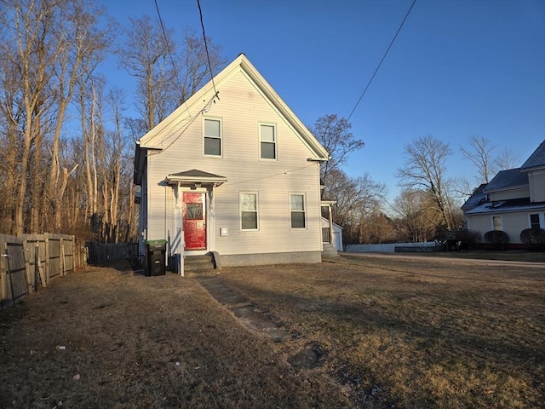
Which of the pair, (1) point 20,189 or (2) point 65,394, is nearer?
(2) point 65,394

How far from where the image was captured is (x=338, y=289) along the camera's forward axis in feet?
28.3

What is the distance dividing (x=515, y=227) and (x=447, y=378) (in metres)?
28.0

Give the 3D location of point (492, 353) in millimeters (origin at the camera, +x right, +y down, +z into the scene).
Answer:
(2477, 1672, 4172)

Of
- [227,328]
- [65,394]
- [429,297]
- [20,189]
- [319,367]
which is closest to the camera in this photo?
[65,394]

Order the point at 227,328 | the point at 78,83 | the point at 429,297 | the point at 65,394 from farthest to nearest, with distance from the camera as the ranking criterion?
the point at 78,83, the point at 429,297, the point at 227,328, the point at 65,394

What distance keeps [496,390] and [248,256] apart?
11.3 meters

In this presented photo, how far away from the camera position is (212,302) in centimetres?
737

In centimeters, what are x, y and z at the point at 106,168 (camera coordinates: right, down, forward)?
(-1788, -391, 4003)

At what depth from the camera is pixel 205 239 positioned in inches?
542

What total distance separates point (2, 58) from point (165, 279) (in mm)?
17853

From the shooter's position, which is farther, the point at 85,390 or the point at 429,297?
the point at 429,297

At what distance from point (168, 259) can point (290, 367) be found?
9801mm

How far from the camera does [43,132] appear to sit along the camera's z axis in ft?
75.6

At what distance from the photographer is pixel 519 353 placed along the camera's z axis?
13.6ft

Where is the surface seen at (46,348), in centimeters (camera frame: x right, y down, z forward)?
(-280, 179, 459)

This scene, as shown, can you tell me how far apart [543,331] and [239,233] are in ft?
34.3

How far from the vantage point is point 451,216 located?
157 ft

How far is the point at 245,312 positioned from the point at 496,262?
14.1 meters

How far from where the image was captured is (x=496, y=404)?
304 cm

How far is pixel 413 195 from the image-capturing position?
171 ft

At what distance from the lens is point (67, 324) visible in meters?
5.78

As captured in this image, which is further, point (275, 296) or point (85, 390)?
point (275, 296)
